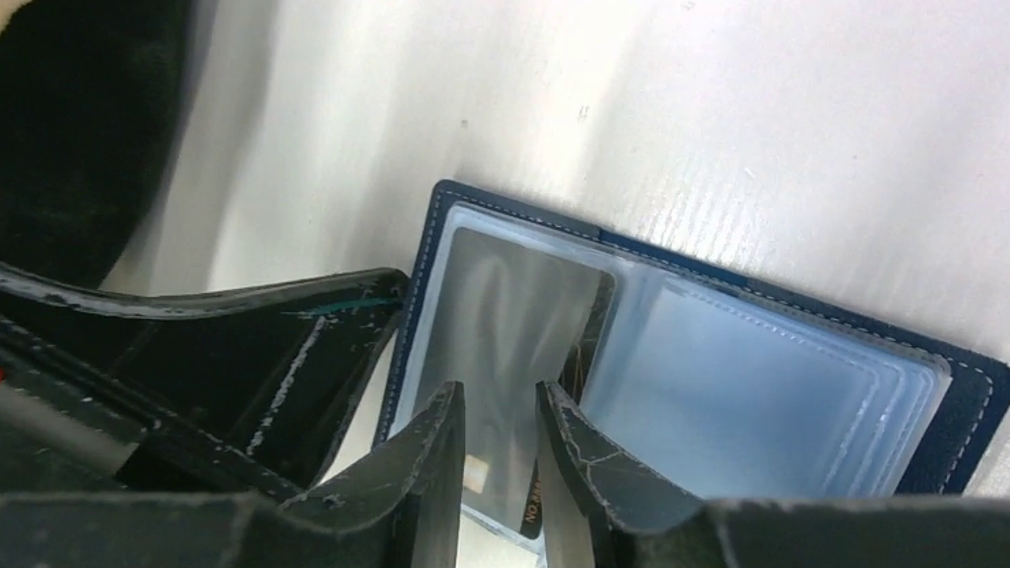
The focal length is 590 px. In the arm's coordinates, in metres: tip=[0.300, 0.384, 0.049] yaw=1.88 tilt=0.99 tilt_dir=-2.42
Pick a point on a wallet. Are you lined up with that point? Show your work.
Wallet: pixel (775, 397)
Spot straight below the gripper: (564, 377)
Offset right in the picture ≈ 0.061 m
Offset up in the picture ≈ -0.001 m
Picture right, in the arm's axes = (cos(yaw), sin(yaw)) = (cos(1.88), sin(1.88)) = (-0.304, 0.953)
Picture up, in the arm's axes = (-sin(yaw), cos(yaw)) = (-0.953, -0.304)
Move = offset right · picture right + offset up · picture up = 0.061 · (-0.304, 0.953) + (-0.001) · (-0.953, -0.304) = (-0.018, 0.058) m
Target = tip + move = (0.300, 0.384) + (-0.018, 0.058) = (0.282, 0.442) m
Length of the move = √((-0.018)² + 0.058²) = 0.061 m
Lined up (within 0.02 m)? 0.061 ≥ 0.02, so no
